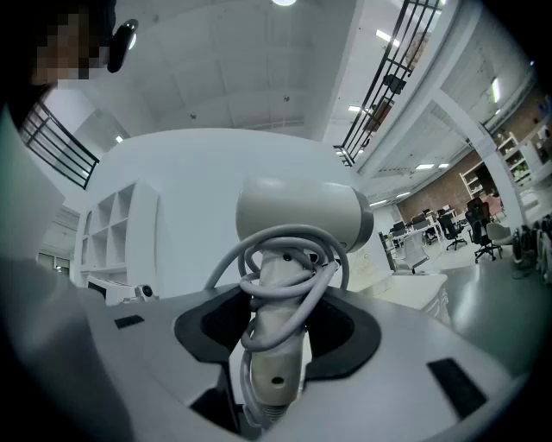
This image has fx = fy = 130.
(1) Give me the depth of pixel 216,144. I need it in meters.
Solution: Approximately 1.107m.
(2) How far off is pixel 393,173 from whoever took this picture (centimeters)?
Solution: Approximately 287.6cm.
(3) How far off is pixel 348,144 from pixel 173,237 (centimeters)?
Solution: Approximately 435.1cm.
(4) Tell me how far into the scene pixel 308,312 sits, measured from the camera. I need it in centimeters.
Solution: Approximately 7.5cm.
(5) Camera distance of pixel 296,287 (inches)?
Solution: Approximately 3.4in.
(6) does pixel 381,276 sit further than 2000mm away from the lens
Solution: No.
